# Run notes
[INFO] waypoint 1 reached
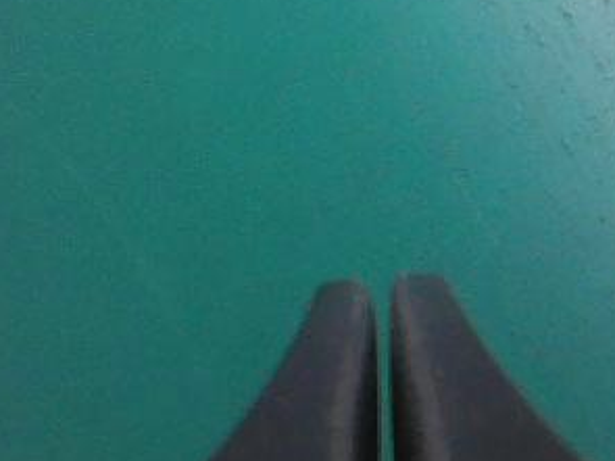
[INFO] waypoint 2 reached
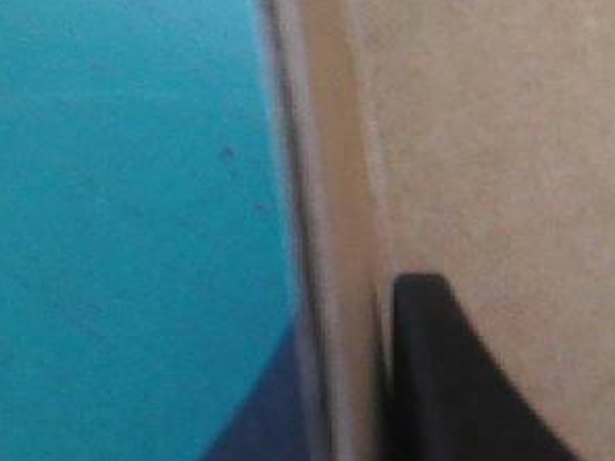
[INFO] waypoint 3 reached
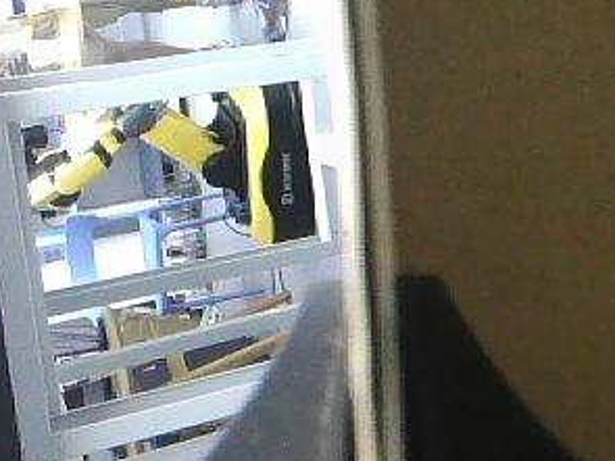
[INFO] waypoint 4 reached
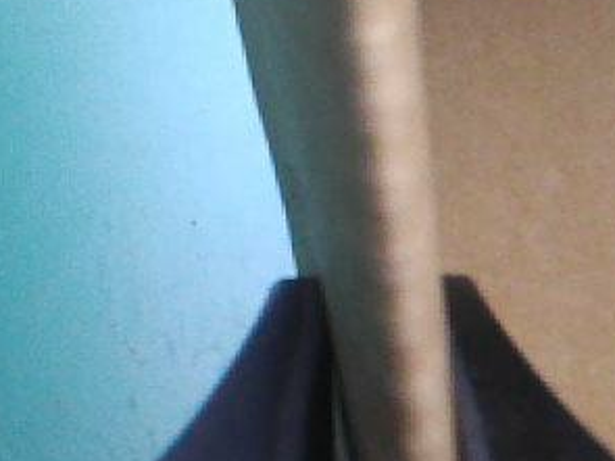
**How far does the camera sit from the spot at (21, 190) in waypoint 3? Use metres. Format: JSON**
{"value_m": 1.576}

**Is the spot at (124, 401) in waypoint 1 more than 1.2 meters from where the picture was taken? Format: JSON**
{"value": false}

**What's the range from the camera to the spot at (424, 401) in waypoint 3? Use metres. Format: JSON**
{"value_m": 0.091}

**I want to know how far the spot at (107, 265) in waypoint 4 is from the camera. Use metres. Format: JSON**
{"value_m": 0.426}

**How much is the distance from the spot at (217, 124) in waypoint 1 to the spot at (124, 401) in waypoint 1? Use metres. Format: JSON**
{"value_m": 0.138}

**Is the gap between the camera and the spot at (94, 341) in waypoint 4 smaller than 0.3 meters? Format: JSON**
{"value": false}

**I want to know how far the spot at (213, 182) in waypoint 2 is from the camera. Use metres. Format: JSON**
{"value_m": 0.323}

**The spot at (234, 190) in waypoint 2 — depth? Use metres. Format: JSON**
{"value_m": 0.321}

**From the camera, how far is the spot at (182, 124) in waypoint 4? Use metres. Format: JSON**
{"value_m": 0.461}

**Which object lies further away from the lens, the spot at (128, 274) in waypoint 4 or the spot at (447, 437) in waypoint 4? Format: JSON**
{"value": "spot at (128, 274) in waypoint 4"}

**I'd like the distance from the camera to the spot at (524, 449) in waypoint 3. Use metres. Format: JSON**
{"value_m": 0.083}

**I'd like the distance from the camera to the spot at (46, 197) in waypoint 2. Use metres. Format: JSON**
{"value_m": 0.343}

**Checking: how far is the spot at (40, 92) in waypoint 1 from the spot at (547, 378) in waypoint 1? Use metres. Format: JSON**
{"value_m": 0.314}

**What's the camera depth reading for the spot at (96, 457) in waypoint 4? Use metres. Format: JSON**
{"value_m": 0.390}

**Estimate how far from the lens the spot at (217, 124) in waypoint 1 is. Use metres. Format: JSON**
{"value_m": 0.503}

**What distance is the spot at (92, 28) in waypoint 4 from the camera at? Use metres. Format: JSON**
{"value_m": 0.486}

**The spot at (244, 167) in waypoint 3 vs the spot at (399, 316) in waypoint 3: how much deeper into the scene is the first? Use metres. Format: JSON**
{"value_m": 3.176}

